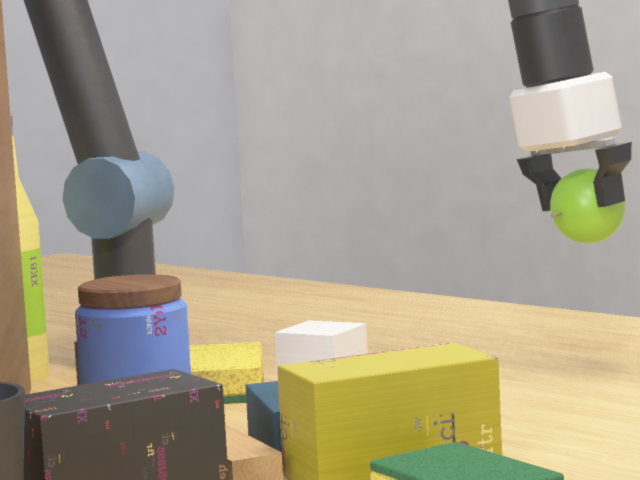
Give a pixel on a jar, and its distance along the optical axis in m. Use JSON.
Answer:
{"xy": [131, 327], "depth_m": 1.194}

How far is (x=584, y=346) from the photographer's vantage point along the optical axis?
1.434 metres

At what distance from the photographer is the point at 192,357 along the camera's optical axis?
4.343 ft

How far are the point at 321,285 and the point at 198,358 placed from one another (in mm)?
559

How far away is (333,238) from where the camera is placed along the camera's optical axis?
175.27 inches

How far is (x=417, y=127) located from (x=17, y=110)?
1099 millimetres

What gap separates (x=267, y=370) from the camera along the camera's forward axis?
140.3 cm

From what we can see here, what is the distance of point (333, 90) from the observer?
4373mm

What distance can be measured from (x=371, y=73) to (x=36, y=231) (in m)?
2.879

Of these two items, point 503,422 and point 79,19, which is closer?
point 503,422

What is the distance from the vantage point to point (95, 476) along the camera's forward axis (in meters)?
0.939

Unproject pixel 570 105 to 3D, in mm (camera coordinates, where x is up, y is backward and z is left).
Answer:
(105, -1261, -196)

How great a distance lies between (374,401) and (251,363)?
291mm

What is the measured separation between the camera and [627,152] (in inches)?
49.77

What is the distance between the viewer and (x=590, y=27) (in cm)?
357.2

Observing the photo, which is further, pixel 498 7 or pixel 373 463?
pixel 498 7

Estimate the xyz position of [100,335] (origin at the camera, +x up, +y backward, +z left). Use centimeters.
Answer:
(-7.1, -119.9, 16.3)

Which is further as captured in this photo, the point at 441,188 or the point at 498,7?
the point at 441,188
